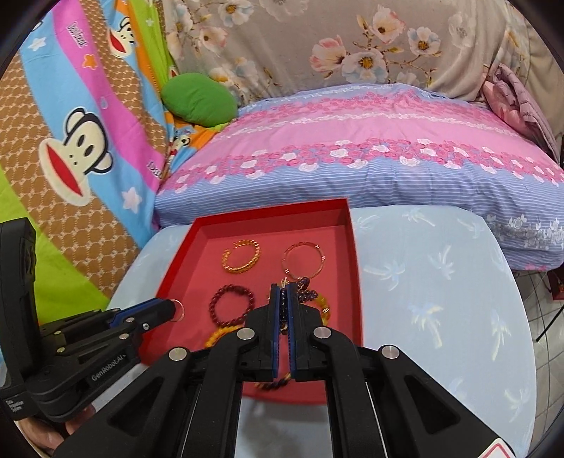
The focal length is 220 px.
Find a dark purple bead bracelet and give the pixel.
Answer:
(305, 285)

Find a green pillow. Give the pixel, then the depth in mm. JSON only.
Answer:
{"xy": [198, 99], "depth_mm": 691}

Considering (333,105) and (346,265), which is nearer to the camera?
(346,265)

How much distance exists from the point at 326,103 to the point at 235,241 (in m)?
0.70

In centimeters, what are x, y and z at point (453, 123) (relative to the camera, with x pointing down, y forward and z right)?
(-34.7, 44.3, 52.0)

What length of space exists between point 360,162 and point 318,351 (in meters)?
0.36

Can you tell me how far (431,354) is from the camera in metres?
0.15

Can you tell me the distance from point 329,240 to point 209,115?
0.74 meters

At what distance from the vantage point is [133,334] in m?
0.10

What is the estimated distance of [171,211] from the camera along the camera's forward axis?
477mm

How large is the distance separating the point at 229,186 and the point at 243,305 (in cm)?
24.9

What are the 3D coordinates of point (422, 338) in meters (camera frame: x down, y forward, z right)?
(0.102, 0.170, 0.140)

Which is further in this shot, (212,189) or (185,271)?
(212,189)

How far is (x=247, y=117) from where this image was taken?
81.4 cm

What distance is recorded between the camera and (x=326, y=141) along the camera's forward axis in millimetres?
463

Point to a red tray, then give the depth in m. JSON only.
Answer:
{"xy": [356, 282], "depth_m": 0.200}

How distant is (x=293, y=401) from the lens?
0.16 metres

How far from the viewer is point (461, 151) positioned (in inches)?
12.86

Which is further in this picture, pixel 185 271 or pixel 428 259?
pixel 185 271

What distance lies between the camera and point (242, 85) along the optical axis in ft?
2.91
